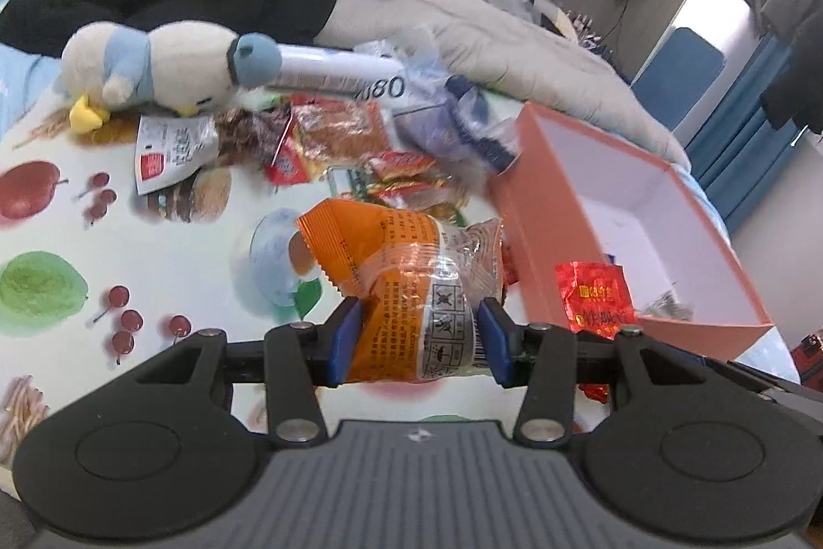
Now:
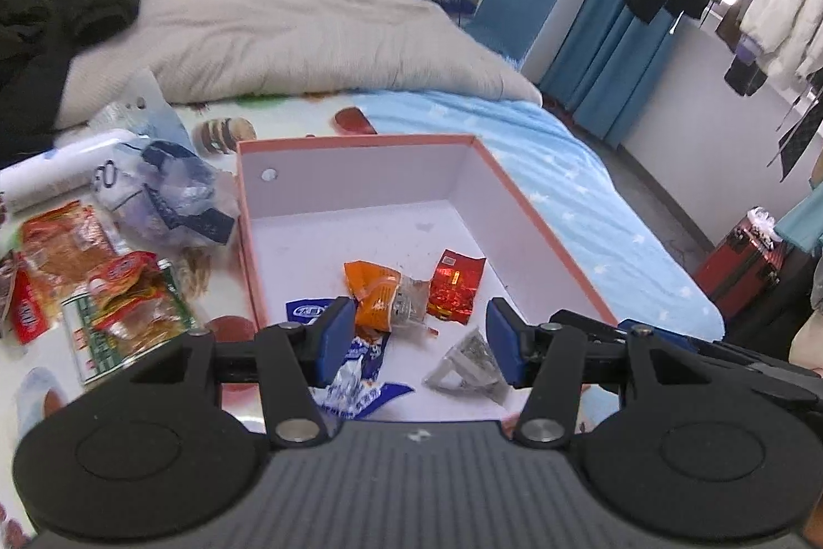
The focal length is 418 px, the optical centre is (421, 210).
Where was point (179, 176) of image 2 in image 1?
[470, 110]
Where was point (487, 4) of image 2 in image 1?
[641, 82]
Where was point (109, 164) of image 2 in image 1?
[397, 80]
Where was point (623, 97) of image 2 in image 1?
[737, 199]
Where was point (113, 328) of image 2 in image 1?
[389, 200]
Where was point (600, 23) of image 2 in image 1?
[731, 125]
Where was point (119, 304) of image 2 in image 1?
[401, 184]
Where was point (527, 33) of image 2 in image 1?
[673, 116]
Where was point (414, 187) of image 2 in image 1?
[617, 191]
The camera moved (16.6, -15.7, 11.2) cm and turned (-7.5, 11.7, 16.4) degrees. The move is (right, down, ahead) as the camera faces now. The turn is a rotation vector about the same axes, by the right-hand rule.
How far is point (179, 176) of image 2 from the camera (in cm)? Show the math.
In image 1: (470, 110)
Lens distortion: too large to triangulate
Depth by eye: about 38.1 cm
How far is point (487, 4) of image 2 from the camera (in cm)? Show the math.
In image 1: (641, 82)
Lens distortion: too large to triangulate
Depth by eye: about 170.0 cm
